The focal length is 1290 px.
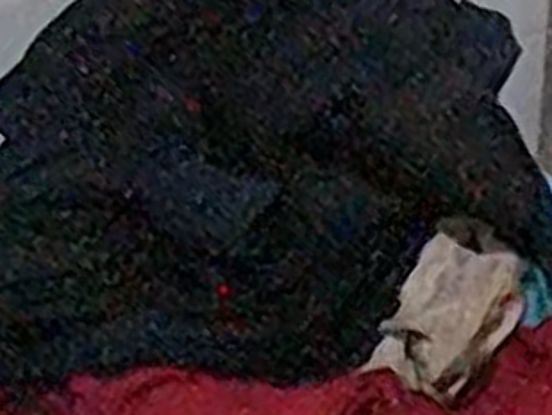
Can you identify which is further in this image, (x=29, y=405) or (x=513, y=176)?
(x=513, y=176)

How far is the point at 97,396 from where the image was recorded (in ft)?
1.915

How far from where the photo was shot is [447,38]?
2.090 ft

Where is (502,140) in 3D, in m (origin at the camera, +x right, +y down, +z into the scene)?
(0.112, -0.033, 0.635)

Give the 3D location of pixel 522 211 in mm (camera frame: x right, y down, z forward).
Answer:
(121, 2, 631)

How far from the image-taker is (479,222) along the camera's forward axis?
0.636 metres

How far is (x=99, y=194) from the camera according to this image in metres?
0.597

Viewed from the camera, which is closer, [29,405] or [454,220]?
[29,405]

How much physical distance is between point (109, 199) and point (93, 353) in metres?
0.071

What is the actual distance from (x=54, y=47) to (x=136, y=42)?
0.040 metres

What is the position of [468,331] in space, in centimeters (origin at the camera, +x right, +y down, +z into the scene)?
(8.7, 5.6, 58.0)

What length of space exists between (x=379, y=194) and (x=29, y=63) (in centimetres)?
18.0

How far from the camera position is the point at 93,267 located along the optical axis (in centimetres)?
59.4

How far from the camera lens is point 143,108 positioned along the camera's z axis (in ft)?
1.977

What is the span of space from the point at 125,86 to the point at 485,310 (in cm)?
19.4

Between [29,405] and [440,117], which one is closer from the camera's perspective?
[29,405]

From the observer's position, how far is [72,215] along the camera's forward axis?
23.40 inches

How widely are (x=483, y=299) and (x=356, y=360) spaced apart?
0.071m

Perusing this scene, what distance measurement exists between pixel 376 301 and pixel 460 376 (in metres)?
0.062

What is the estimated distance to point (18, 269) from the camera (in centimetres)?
58.5

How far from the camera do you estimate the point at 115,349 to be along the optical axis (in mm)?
589
